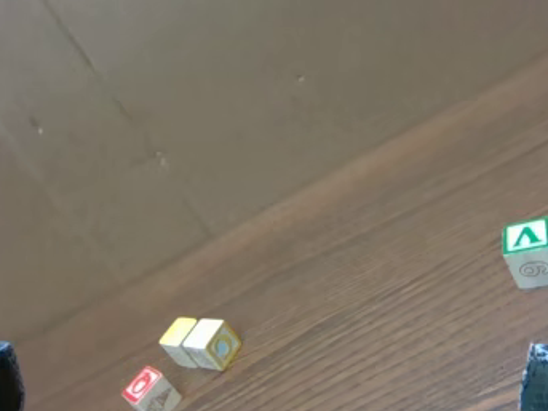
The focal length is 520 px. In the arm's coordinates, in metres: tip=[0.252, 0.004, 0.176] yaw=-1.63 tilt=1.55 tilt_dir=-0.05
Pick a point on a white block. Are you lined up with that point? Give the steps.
White block: pixel (179, 330)
Going straight down, the gripper lands: below the image
Error right in the image: about -0.195 m
Error up in the image: about 0.286 m
Image right, in the arm's axes = (cos(yaw), sin(yaw)) = (cos(-1.63), sin(-1.63)) = (-0.059, -0.998)
Image up, in the arm's axes = (-sin(yaw), cos(yaw)) = (0.998, -0.059)
Move = error right * image right + error up * image up = -0.195 * (-0.059, -0.998) + 0.286 * (0.998, -0.059) = (0.297, 0.178) m
New position = tip + move = (0.252, 0.004) + (0.297, 0.178) = (0.549, 0.182) m
Length of the move = sqrt(0.297^2 + 0.178^2) = 0.346 m
Lined up (within 0.02 m)? 0.346 >= 0.02, so no
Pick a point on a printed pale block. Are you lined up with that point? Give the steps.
Printed pale block: pixel (150, 394)
Going straight down, the gripper lands: below the image
Error right in the image: about -0.215 m
Error up in the image: about 0.227 m
Image right, in the arm's axes = (cos(yaw), sin(yaw)) = (cos(-1.63), sin(-1.63)) = (-0.059, -0.998)
Image up, in the arm's axes = (-sin(yaw), cos(yaw)) = (0.998, -0.059)
Move = error right * image right + error up * image up = -0.215 * (-0.059, -0.998) + 0.227 * (0.998, -0.059) = (0.239, 0.201) m
New position = tip + move = (0.252, 0.004) + (0.239, 0.201) = (0.491, 0.205) m
Length of the move = sqrt(0.239^2 + 0.201^2) = 0.312 m
Lined up (within 0.02 m)? 0.312 >= 0.02, so no
